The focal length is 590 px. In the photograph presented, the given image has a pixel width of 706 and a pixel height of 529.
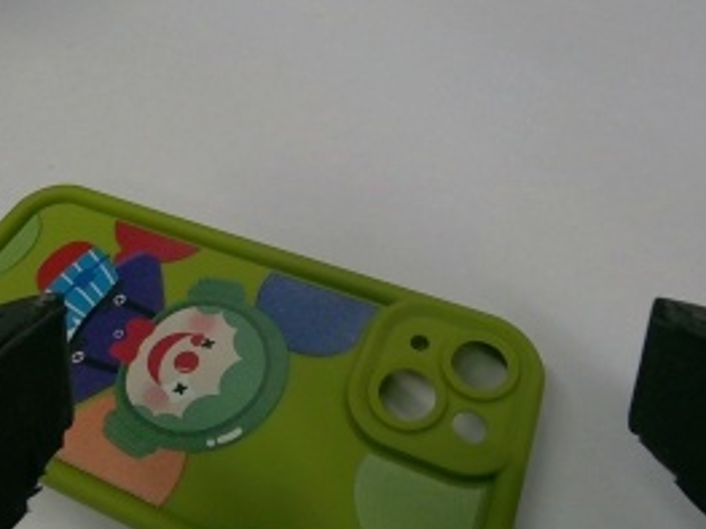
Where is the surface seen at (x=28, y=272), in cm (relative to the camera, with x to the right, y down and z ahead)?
(-8.9, 0.2, 15.1)

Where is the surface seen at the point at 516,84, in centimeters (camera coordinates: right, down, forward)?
(5.8, -6.4, 21.6)

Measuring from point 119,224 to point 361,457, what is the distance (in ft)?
0.309

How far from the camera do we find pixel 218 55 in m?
0.228

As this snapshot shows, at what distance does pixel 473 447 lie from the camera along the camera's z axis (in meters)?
0.125

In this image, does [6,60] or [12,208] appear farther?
[6,60]

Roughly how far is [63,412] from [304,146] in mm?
136

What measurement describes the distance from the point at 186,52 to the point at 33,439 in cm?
19.4

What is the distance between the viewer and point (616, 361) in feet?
0.494

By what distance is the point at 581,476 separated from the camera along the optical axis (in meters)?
0.134

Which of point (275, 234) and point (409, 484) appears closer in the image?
point (409, 484)

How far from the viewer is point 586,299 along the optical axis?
0.161 m

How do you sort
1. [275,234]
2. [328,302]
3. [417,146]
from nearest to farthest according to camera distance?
[328,302] → [275,234] → [417,146]

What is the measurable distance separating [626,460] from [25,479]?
0.403 ft

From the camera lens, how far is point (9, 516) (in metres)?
0.065

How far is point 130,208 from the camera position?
0.164 m

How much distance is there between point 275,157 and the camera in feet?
0.635

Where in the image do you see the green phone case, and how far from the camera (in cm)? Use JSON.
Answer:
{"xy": [261, 401], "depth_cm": 13.1}
